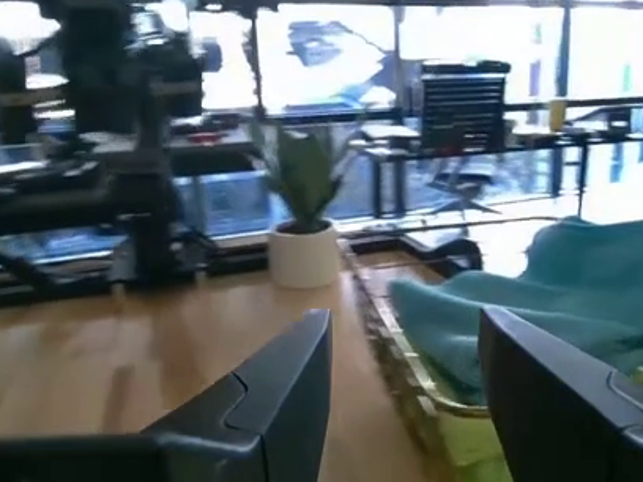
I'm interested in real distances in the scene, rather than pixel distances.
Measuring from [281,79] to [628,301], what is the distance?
3.86 m

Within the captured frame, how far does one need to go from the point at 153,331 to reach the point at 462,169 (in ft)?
10.12

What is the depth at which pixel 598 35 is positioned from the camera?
449.2cm

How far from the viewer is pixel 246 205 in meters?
3.45

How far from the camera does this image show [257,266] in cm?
77.6

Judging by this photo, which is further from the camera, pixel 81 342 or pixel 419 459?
pixel 81 342

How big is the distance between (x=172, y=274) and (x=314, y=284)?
202 millimetres

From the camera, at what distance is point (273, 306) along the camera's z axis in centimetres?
64.3

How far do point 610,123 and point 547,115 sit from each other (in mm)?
404

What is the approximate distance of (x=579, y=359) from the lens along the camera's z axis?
0.08 metres

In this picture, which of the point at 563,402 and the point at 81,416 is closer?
the point at 563,402

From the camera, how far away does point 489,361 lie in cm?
9.6

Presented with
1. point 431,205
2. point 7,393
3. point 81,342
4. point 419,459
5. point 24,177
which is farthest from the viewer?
point 431,205

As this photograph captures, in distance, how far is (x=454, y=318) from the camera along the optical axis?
356 mm

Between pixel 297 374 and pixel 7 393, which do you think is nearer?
pixel 297 374

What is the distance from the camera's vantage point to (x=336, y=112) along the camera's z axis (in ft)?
13.29

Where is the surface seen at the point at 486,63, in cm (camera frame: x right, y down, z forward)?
(84.2, -90.5, 255.3)

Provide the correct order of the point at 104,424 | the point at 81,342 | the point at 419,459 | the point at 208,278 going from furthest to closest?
the point at 208,278, the point at 81,342, the point at 104,424, the point at 419,459

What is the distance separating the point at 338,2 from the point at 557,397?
419.5 cm

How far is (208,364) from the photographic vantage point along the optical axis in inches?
20.27

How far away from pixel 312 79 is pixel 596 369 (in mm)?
4104

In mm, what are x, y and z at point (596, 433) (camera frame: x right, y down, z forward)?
(34, 24, 60)

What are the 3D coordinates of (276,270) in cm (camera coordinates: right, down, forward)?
(-5.9, 3.9, 70.3)
